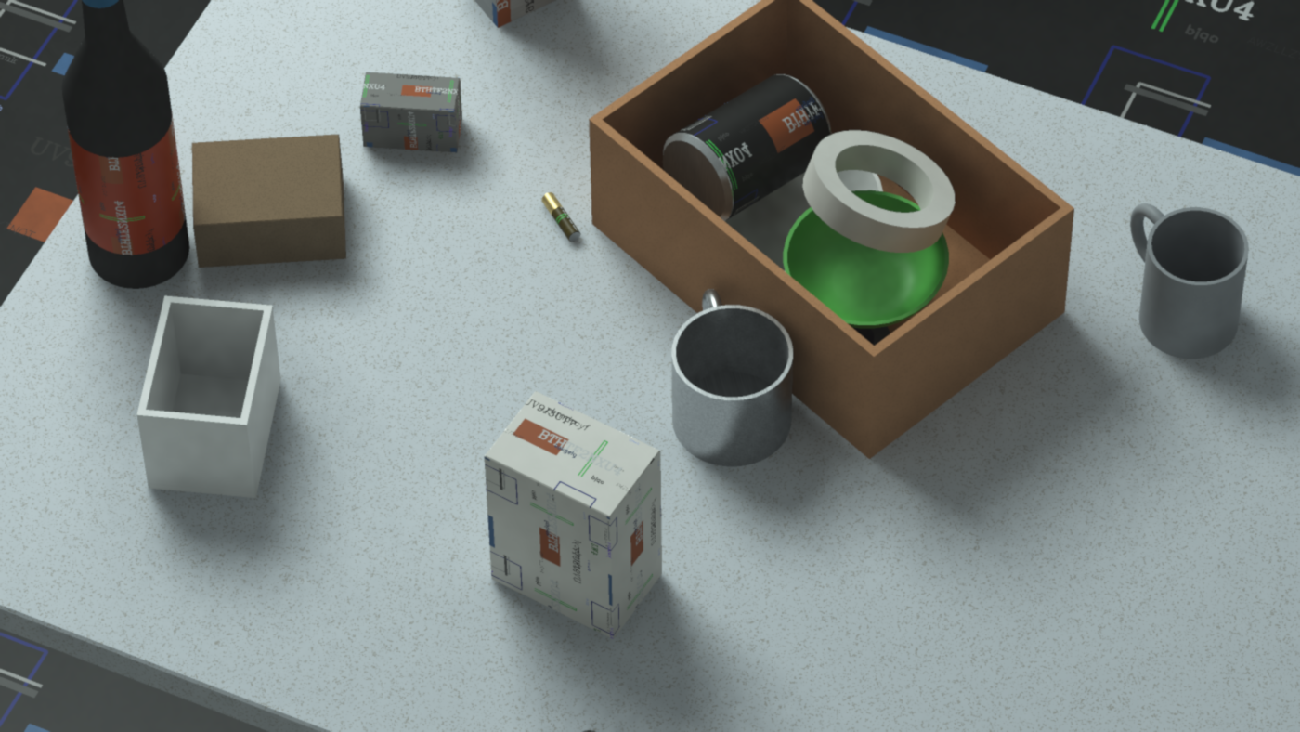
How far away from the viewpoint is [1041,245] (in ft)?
11.30

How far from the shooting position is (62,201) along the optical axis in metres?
4.78

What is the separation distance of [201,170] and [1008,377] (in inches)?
24.35

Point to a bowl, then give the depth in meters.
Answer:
[863,269], 3.508 meters

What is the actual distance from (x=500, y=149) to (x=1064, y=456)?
1.665 ft

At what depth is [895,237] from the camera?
343.8 cm

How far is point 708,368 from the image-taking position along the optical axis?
3.49m

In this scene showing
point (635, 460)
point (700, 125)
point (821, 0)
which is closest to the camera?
point (635, 460)

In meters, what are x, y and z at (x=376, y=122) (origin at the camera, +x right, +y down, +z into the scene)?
(-0.207, -0.184, 3.619)

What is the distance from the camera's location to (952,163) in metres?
3.53

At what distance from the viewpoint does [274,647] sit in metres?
3.36

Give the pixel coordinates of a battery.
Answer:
(561, 216)

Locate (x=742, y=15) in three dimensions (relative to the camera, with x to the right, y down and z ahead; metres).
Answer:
(0.069, -0.261, 3.562)

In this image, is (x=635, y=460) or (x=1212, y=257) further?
(x=1212, y=257)

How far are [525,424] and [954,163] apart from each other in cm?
43.1

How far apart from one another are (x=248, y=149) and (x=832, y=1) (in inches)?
57.33

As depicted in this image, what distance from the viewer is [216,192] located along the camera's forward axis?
3.55 meters

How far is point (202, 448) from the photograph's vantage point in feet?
11.16

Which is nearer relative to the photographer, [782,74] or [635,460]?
[635,460]
